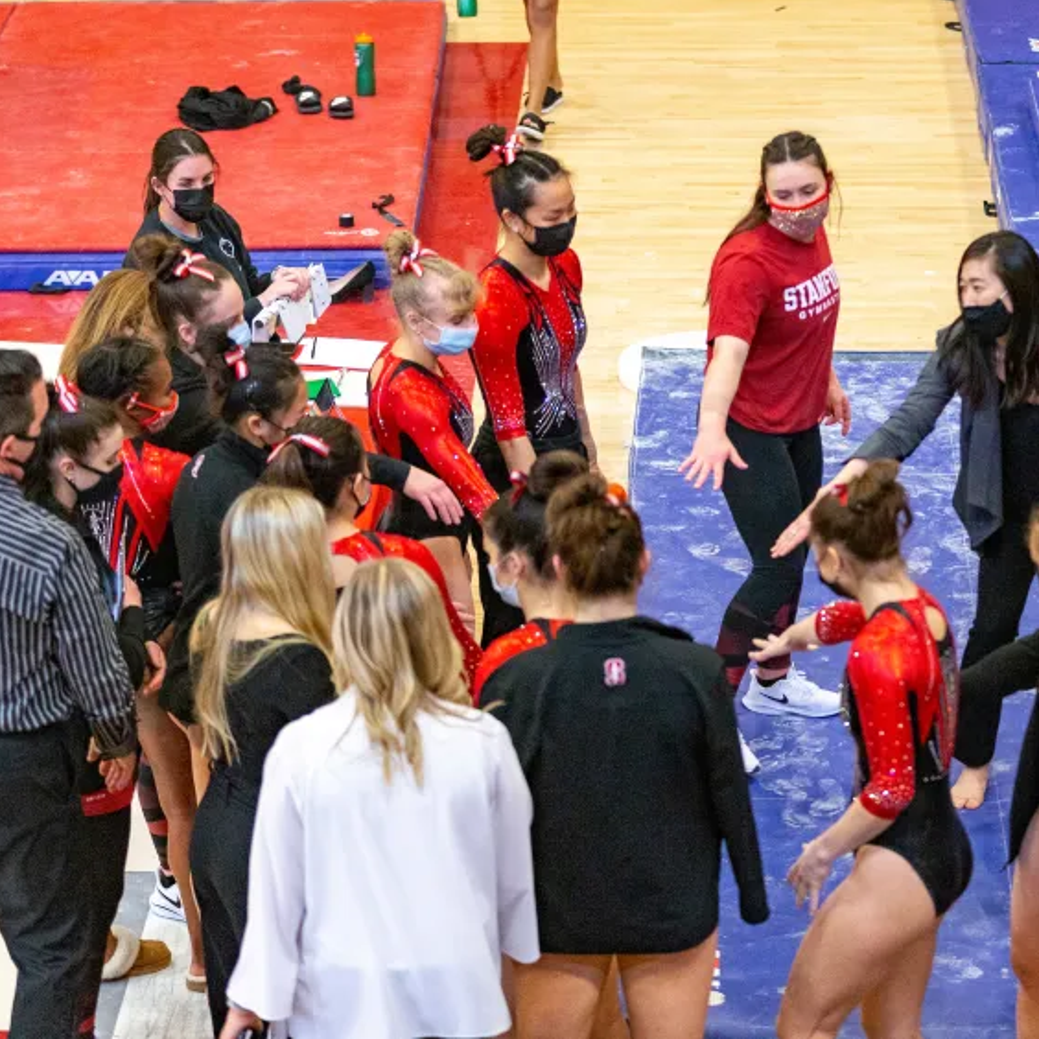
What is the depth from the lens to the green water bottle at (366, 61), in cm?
1789.1
